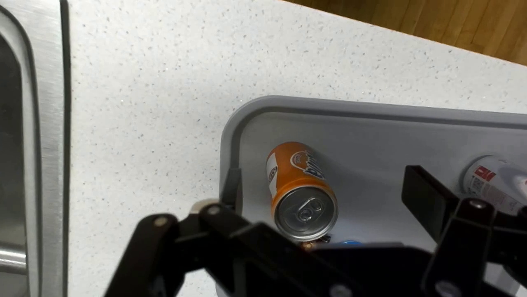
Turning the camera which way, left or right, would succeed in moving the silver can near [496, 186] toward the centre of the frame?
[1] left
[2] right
2

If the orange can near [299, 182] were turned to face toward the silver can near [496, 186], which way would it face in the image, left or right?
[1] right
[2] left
1

